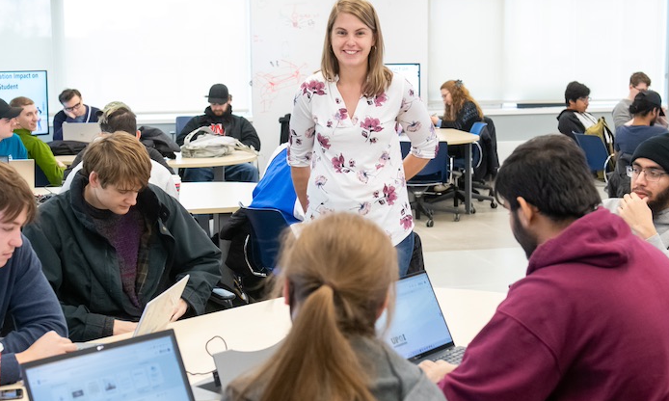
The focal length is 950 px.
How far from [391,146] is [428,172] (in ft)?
16.6

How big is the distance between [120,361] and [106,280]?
1215mm

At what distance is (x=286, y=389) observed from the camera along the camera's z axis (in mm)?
1174

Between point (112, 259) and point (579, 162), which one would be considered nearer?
point (579, 162)

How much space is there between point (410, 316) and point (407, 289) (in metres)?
0.07

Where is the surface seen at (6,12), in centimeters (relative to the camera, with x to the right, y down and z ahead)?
(-344, -198, 987)

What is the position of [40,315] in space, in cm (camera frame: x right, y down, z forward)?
(-73, 29, 232)

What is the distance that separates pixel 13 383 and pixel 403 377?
3.83ft

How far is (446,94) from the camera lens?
9.44m

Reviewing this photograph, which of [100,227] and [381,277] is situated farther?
[100,227]

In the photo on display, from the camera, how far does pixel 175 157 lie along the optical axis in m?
6.79

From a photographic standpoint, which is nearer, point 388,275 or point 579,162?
point 388,275

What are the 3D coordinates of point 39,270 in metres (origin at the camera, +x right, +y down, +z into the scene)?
(-0.75, 0.18, 2.36)

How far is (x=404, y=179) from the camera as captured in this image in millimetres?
3384

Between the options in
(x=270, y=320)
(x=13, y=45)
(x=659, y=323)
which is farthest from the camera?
(x=13, y=45)

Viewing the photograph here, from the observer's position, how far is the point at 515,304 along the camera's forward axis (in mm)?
1787

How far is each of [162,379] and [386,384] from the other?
2.13ft

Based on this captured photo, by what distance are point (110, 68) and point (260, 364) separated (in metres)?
9.40

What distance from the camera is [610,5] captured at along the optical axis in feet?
37.6

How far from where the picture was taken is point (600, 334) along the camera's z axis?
5.78ft

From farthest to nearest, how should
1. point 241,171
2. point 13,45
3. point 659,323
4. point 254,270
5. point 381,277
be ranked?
point 13,45 → point 241,171 → point 254,270 → point 659,323 → point 381,277

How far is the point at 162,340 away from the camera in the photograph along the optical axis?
1.76 metres

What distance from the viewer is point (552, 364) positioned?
5.77 ft
